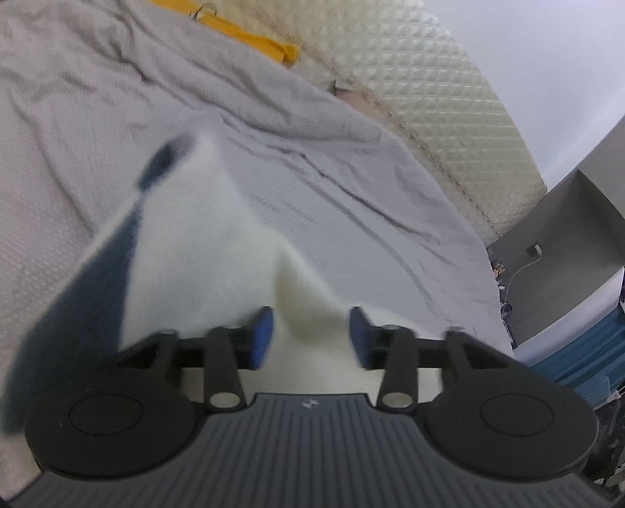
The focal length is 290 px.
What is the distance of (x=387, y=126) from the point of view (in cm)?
89.1

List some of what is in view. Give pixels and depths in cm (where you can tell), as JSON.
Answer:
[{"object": "cream quilted headboard", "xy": [450, 110], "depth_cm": 85.2}, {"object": "dark blue band", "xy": [89, 296]}, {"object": "yellow cloth", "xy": [249, 35], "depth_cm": 62.4}, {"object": "fluffy white garment", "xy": [202, 249]}, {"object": "grey bed sheet", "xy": [98, 98], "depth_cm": 27.1}]

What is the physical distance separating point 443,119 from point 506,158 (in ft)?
1.128

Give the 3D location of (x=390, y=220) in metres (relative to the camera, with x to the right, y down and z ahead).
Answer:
(0.178, -0.060, 0.657)

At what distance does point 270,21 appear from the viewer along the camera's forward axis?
0.668 m

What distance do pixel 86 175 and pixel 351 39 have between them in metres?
0.831

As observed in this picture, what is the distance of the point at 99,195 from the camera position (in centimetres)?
20.3

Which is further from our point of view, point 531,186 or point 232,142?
point 531,186

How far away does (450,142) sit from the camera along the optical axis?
92.1 cm

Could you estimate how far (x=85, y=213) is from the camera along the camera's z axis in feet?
0.620

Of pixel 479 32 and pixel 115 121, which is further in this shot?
pixel 479 32

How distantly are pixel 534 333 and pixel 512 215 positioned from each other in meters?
0.623

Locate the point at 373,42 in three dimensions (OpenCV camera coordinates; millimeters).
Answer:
(186, -625, 726)

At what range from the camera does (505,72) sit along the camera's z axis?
80.1cm

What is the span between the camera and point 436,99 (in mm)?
833

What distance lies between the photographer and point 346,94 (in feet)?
2.605

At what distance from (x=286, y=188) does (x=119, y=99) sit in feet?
0.978

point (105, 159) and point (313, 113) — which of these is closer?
point (105, 159)
